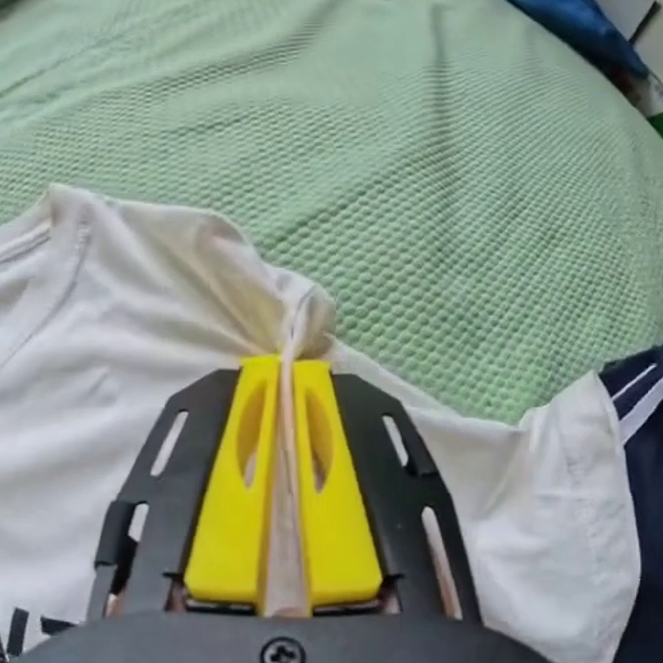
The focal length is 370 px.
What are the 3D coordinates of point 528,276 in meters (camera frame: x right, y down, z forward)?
(0.129, -0.038, 0.228)

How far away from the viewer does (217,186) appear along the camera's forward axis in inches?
8.02

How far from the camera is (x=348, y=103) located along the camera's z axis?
259 millimetres

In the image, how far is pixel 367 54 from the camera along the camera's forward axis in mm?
302

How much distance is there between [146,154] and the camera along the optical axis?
206 millimetres

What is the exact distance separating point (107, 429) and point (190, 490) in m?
0.096

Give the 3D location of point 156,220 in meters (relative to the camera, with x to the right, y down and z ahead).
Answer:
(-0.086, -0.057, 0.170)

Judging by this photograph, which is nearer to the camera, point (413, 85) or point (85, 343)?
point (85, 343)

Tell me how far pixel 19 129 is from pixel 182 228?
193 millimetres

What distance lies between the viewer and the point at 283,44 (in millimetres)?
291

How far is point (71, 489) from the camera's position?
0.125 meters

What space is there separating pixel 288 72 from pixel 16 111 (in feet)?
0.828

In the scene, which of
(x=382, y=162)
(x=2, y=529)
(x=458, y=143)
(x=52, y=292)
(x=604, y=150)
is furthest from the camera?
(x=604, y=150)

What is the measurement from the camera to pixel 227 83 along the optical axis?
9.90 inches

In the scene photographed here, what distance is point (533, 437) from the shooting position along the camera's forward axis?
165 millimetres

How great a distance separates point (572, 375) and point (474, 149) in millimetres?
182

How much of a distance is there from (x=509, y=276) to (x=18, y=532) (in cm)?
29.9

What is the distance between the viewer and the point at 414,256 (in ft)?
0.663

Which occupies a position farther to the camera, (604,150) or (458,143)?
(604,150)

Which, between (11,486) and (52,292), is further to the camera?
(52,292)

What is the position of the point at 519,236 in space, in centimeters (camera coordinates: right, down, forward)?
(13.0, -6.8, 24.1)

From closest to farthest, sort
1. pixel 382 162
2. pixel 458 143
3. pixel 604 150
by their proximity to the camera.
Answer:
pixel 382 162 → pixel 458 143 → pixel 604 150

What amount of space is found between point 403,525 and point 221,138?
242 millimetres
